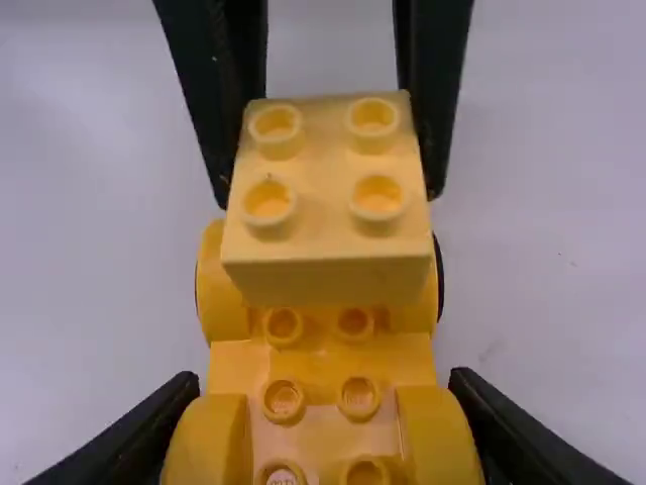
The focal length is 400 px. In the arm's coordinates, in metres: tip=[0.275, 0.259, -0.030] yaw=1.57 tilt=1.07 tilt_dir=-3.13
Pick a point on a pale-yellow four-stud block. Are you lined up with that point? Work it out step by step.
Pale-yellow four-stud block: pixel (325, 278)
Spot straight below the gripper: (327, 392)
Error right in the image ≈ 0.001 m
Error up in the image ≈ 0.007 m
Image right, in the arm's axes = (cos(yaw), sin(yaw)) = (cos(1.57), sin(1.57)) = (0.001, 1.000)
Image up, in the arm's axes = (-sin(yaw), cos(yaw)) = (-1.000, 0.001)
Move = error right × image right + error up × image up = 0.001 × (0.001, 1.000) + 0.007 × (-1.000, 0.001) = (-0.007, 0.001) m
Goal = tip + move = (0.275, 0.259) + (-0.007, 0.001) = (0.268, 0.260) m
Distance to move = √((-0.007)² + 0.001²) = 0.007 m
Lined up (within 0.02 m)? 0.007 < 0.02, so yes
